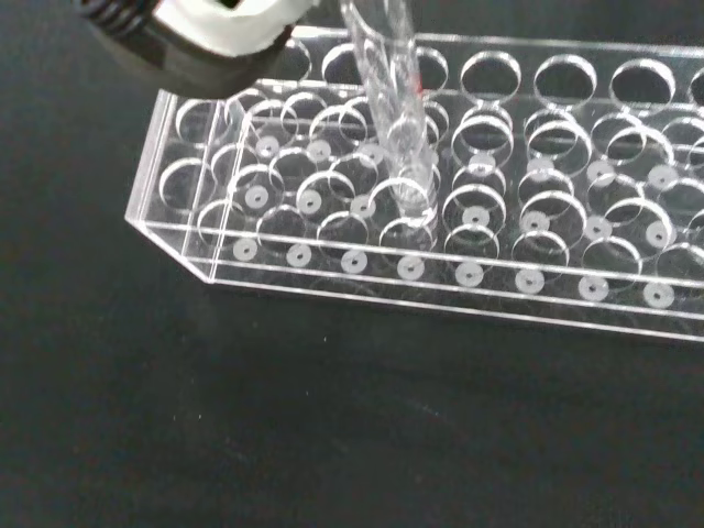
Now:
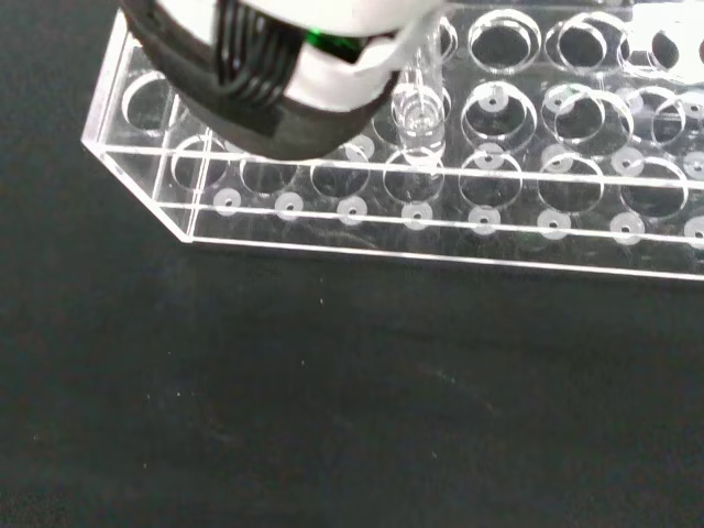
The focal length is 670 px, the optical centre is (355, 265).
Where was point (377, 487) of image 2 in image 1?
[368, 506]
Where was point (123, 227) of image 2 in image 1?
[155, 266]
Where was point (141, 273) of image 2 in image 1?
[169, 308]
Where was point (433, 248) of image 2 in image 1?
[425, 297]
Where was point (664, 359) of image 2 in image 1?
[620, 404]
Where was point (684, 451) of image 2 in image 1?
[631, 486]
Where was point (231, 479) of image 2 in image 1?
[243, 493]
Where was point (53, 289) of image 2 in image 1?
[93, 320]
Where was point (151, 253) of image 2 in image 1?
[178, 291]
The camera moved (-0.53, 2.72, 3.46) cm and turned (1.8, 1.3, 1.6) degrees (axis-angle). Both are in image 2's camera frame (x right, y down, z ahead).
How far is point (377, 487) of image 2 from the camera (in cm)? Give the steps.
Same point in image 1: (368, 506)
Lens distortion: small
Without the rotation = (368, 506) rotated by (-1.8, -1.3, -1.6) degrees = (360, 530)
Parallax in y = 530 - 487 = 43 px
Pixels from centre = 530 - 265 = 265 px
Depth = (focal length × move down - pixels from centre × move ahead) / parallax = (670 × 2.72 - 265 × 3.46) / 43 = (1822.4 - 916.9) / 43 = 905.5 / 43 = 21.1 cm
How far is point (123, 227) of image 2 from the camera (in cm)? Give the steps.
Same point in image 1: (155, 266)
Lens distortion: small
Without the rotation = (155, 266) rotated by (-1.8, -1.3, -1.6) degrees = (139, 293)
Parallax in y = 293 - 227 = 66 px
Pixels from centre = 293 - 265 = 28 px
Depth = (focal length × move down - pixels from centre × move ahead) / parallax = (670 × 2.72 - 28 × 3.46) / 66 = (1822.4 - 96.88) / 66 = 1725.52 / 66 = 26.1 cm
